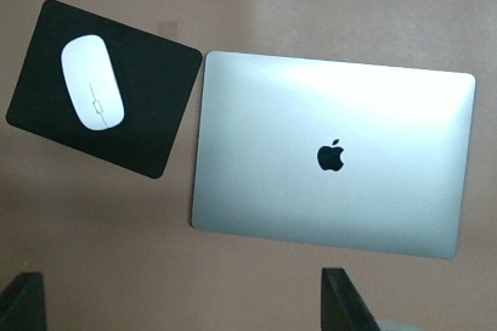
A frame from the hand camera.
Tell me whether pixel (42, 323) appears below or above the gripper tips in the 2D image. below
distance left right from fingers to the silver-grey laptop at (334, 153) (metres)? 0.146 metres to the right
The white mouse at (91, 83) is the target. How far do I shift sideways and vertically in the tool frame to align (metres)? 0.133 metres to the left / 0.049 metres up
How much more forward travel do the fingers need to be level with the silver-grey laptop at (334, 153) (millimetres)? about 372 millimetres
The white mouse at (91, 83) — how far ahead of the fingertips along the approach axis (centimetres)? about 38.7 centimetres
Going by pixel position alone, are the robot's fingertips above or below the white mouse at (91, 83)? below
